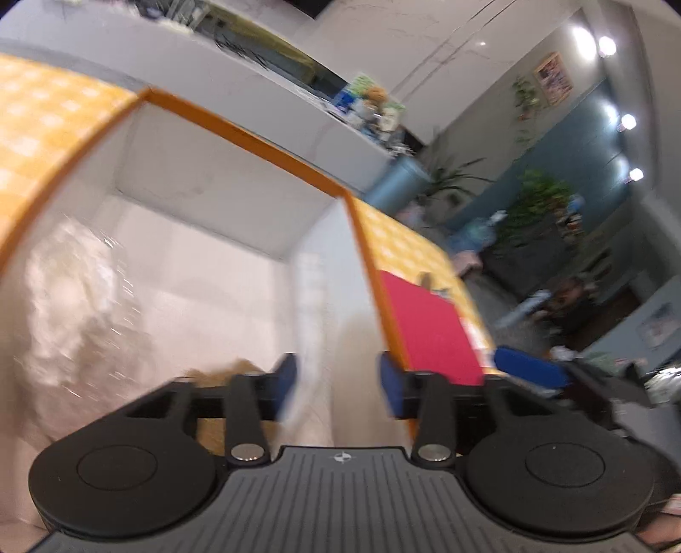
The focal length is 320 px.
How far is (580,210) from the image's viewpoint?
3.081 meters

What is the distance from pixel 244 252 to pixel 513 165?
2942 mm

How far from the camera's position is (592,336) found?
3.772m

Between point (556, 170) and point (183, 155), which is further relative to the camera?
point (556, 170)

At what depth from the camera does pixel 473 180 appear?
8.405 ft

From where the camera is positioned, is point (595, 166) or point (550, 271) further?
point (550, 271)

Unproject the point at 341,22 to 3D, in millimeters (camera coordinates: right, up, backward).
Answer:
(-14, 1549, -1377)

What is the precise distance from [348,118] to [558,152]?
7.196 feet

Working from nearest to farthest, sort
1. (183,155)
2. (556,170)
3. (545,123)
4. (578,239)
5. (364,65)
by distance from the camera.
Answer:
(183,155), (364,65), (545,123), (556,170), (578,239)

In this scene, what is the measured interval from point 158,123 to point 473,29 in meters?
2.253

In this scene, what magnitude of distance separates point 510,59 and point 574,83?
0.838 meters

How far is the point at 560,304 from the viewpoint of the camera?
13.892 ft

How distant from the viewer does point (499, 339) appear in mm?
2368

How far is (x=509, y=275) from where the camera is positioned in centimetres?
351.5

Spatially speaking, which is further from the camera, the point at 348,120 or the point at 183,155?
the point at 348,120

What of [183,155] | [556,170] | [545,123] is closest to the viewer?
[183,155]

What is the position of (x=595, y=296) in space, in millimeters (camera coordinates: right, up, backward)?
(4072, -91, -4020)

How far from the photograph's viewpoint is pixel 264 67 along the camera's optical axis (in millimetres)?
1452

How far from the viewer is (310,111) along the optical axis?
158.5 cm

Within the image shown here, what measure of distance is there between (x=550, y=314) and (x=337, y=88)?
4514mm

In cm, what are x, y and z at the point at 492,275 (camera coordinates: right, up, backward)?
(172.2, 17.1, -344.3)

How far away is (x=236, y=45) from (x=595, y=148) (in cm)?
350.0

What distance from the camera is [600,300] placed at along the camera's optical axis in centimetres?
396.3
